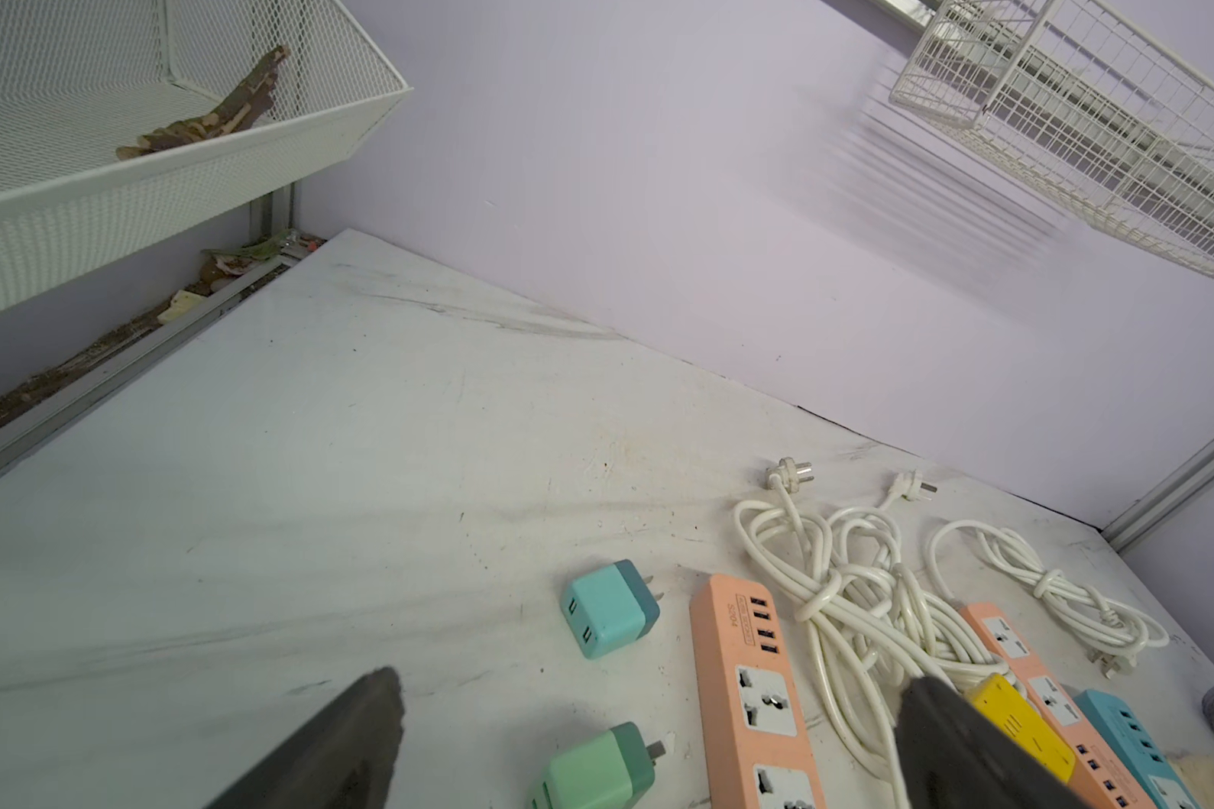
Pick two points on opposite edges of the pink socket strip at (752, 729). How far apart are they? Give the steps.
True size ≈ 5.7 cm
Edges: (704, 735), (805, 723)
Size in the image = √((805 - 704)² + (735 - 723)²) = 102 px
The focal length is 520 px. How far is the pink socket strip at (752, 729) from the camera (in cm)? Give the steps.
Depth = focal length · true size / size in the image = 520 · 5.7 / 102 = 29.1 cm
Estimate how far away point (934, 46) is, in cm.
43.8
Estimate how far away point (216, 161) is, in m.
0.22
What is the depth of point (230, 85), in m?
0.31
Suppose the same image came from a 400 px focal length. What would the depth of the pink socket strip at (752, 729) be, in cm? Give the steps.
Depth = focal length · true size / size in the image = 400 · 5.7 / 102 = 22.4 cm
